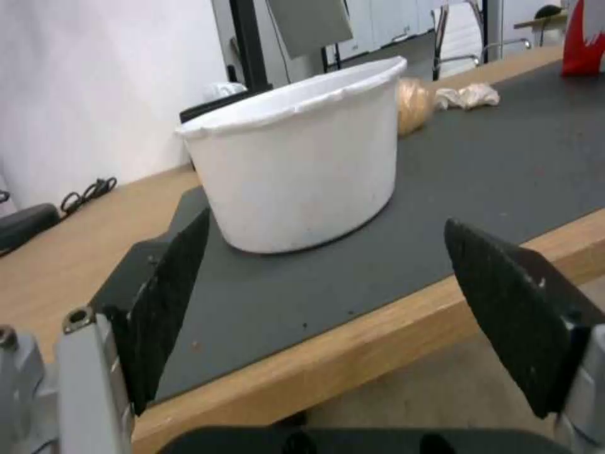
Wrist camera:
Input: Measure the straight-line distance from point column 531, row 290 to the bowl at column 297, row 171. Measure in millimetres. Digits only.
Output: 172
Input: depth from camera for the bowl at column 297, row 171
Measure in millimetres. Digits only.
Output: 232
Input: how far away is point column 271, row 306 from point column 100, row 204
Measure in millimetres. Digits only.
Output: 563
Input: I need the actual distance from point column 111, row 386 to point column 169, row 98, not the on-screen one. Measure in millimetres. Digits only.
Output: 762
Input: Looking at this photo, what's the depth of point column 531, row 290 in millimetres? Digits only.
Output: 80
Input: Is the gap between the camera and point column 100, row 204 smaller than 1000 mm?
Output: Yes.
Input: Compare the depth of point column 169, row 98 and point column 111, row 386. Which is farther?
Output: point column 169, row 98
